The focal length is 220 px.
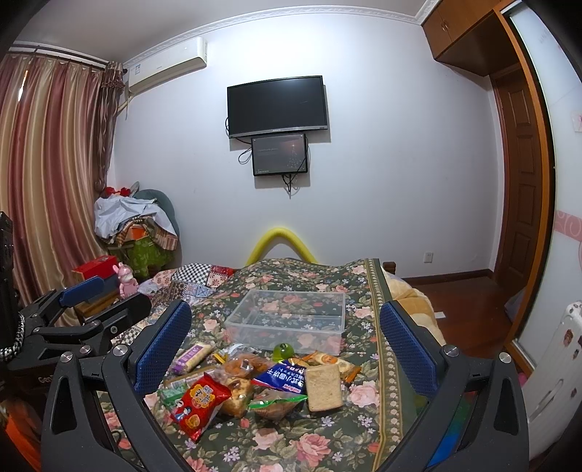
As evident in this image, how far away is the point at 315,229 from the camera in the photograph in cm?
169.1

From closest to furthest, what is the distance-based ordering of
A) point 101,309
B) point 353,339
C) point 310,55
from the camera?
point 353,339 → point 101,309 → point 310,55

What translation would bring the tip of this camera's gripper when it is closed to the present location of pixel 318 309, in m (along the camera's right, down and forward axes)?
(0.088, 0.143, 0.442)

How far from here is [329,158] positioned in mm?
1535

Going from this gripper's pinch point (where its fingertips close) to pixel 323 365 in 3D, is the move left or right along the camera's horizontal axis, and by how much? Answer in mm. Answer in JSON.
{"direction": "right", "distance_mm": 60}

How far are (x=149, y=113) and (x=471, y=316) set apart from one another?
126.08 inches

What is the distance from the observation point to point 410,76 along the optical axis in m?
1.235

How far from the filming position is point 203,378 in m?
0.319

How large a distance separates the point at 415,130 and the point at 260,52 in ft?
4.520

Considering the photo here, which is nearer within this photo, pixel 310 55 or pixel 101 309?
pixel 101 309

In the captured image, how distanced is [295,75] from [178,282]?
165.7 centimetres

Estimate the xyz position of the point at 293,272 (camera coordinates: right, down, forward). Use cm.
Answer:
(3.6, 12.6, 89.7)

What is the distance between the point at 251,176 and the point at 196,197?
500 millimetres

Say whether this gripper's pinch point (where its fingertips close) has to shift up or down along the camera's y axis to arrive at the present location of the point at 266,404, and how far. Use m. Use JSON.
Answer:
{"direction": "down", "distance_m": 0.178}

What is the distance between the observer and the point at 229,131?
1494 mm

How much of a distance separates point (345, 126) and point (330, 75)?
44.1 centimetres

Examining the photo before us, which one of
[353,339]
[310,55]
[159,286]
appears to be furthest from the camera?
[310,55]

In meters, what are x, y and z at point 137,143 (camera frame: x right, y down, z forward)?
(-1.412, -0.940, 1.671)

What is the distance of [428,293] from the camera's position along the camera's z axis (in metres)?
1.551

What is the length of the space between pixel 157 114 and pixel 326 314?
2.118 m

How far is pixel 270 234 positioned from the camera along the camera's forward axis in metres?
1.715

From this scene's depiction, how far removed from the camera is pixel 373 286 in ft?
2.242

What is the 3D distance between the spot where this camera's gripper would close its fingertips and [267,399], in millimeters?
214

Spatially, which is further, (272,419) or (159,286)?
(159,286)

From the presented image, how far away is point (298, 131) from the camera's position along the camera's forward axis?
1.462 metres

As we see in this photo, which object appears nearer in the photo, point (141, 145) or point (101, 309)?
point (101, 309)

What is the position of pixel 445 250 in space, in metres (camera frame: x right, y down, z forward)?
(1.403, 0.081, 1.597)
